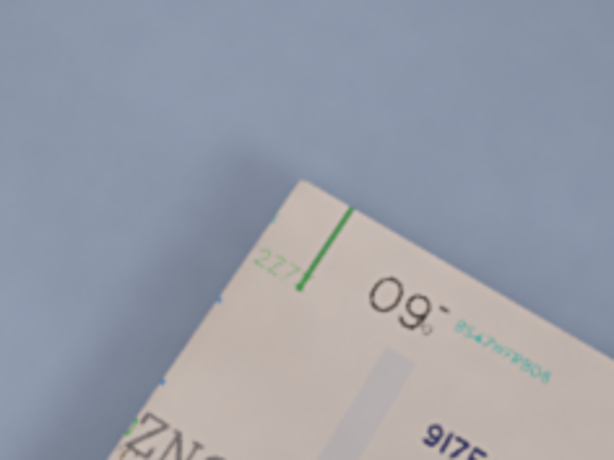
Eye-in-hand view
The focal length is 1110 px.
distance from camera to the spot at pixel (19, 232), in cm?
25.5 cm.
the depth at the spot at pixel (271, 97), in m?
0.268 m.
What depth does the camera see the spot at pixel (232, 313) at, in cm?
23.0 cm.
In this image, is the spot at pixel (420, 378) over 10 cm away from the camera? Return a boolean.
True
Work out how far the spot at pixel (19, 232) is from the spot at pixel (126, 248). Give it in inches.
0.9 in.
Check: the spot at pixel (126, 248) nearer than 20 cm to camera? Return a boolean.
False
